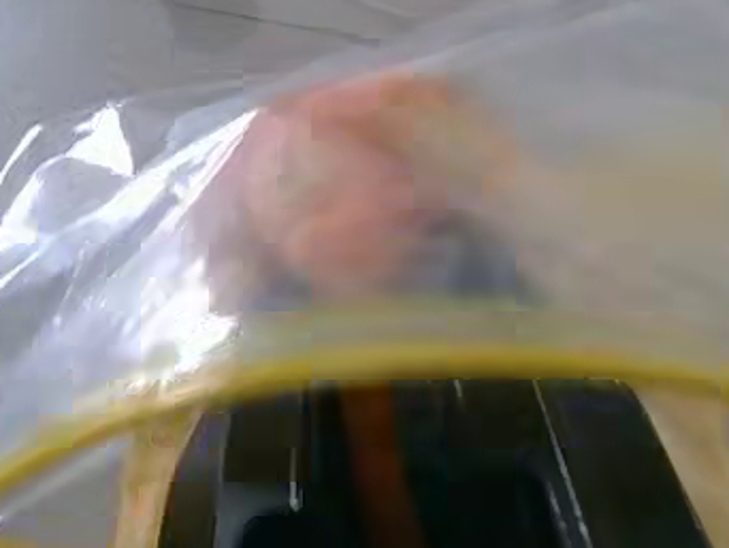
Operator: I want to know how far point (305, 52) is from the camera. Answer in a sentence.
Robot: From the viewpoint of this photo, point (305, 52) is 23.5 cm away.
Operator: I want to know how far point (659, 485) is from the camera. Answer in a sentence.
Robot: From the viewpoint of this photo, point (659, 485) is 6.1 cm away.
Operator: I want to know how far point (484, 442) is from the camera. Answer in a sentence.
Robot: From the viewpoint of this photo, point (484, 442) is 6.4 cm away.
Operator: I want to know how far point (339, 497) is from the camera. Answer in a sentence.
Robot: From the viewpoint of this photo, point (339, 497) is 6.4 cm away.
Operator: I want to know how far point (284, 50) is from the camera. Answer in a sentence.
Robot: From the viewpoint of this photo, point (284, 50) is 23.8 cm away.
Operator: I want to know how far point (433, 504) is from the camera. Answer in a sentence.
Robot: From the viewpoint of this photo, point (433, 504) is 6.5 cm away.
